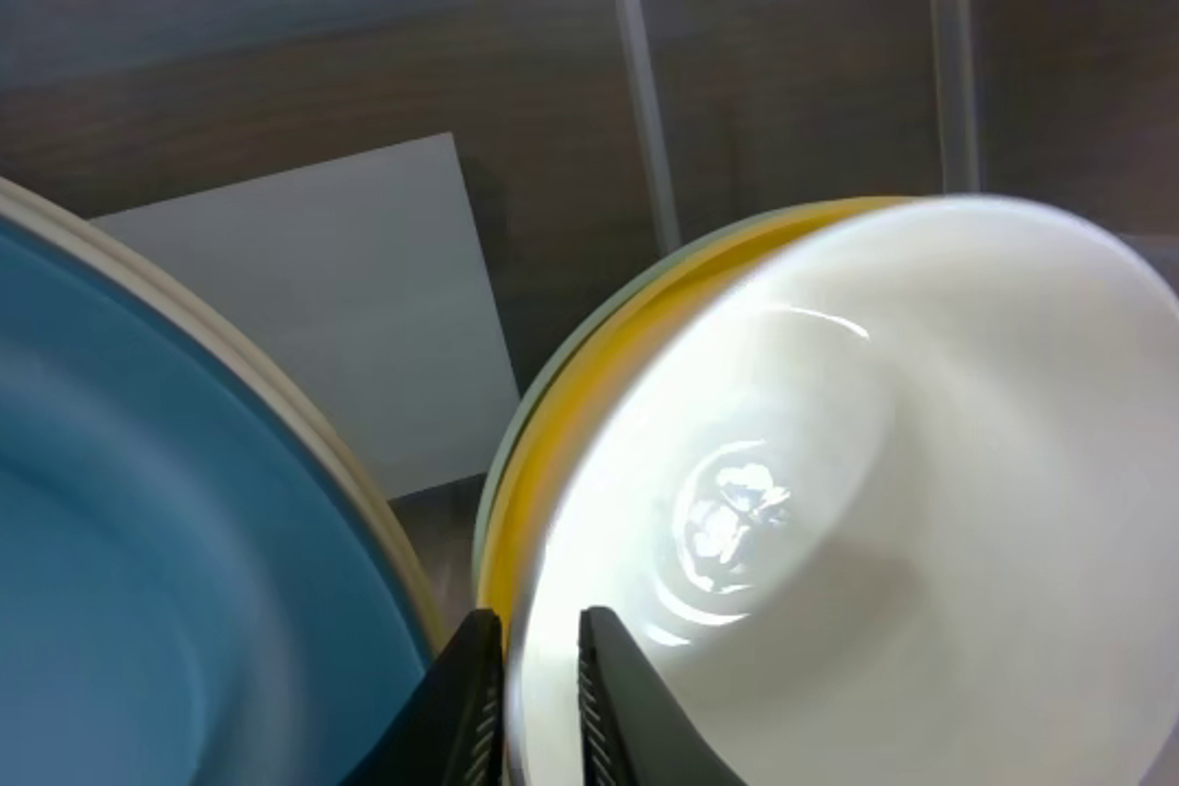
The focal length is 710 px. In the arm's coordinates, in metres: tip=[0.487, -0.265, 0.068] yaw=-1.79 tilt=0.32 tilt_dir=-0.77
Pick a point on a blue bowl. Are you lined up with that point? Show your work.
Blue bowl: pixel (132, 618)
Going straight down, the gripper lands at: (493, 491)
Gap right in the picture ≈ -0.070 m
Gap up in the picture ≈ -0.015 m
Picture right, in the arm's axes = (cos(yaw), sin(yaw)) = (cos(-1.79), sin(-1.79)) = (-0.217, -0.976)
Picture up, in the arm's axes = (-sin(yaw), cos(yaw)) = (0.976, -0.217)
Move = gap right × picture right + gap up × picture up = -0.070 × (-0.217, -0.976) + (-0.015) × (0.976, -0.217) = (0.001, 0.072) m
Goal = tip + move = (0.487, -0.265) + (0.001, 0.072) = (0.488, -0.193) m
Distance to move = √(0.001² + 0.072²) = 0.072 m
Lined up (within 0.02 m)? 0.072 ≥ 0.02, so no
